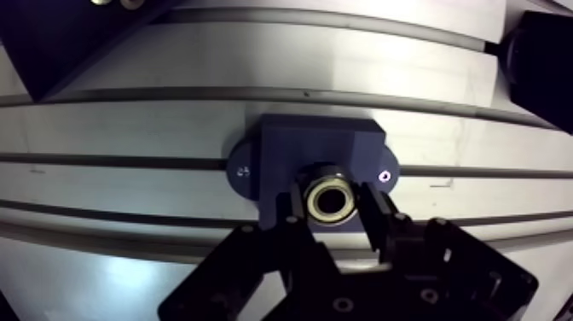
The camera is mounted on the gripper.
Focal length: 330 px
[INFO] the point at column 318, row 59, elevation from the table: 0 cm.
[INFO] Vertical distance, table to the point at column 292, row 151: 3 cm.
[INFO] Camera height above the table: 20 cm.
